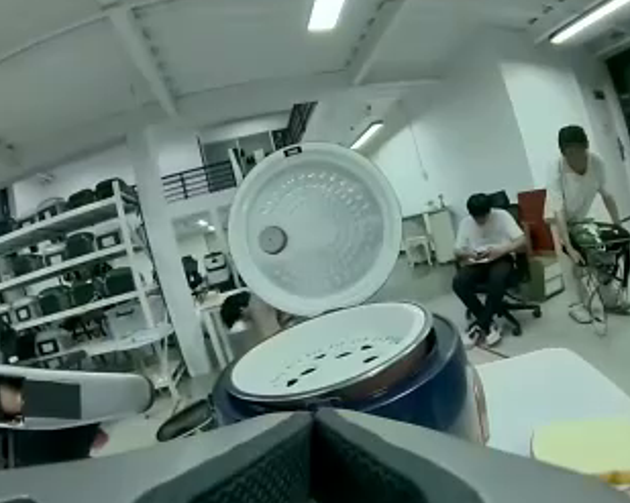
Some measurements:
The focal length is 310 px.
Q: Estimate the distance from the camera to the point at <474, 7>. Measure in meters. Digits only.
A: 2.27
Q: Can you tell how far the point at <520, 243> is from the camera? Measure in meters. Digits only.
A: 2.12
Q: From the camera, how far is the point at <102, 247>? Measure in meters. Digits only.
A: 2.51
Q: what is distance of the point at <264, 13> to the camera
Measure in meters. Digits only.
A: 2.06
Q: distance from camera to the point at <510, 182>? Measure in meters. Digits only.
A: 2.94
